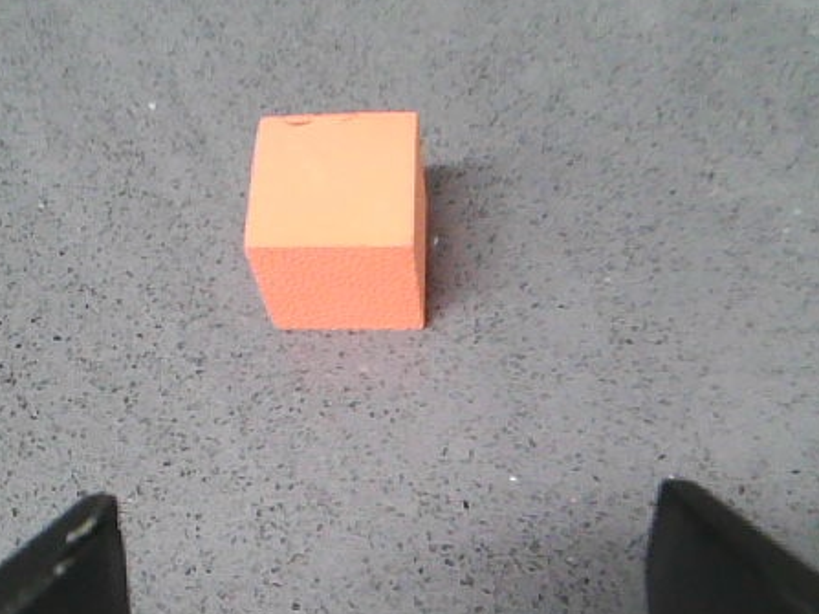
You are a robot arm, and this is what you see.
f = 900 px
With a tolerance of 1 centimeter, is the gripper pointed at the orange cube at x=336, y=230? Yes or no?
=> no
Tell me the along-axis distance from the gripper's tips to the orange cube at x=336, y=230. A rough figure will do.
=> ~0.20 meters
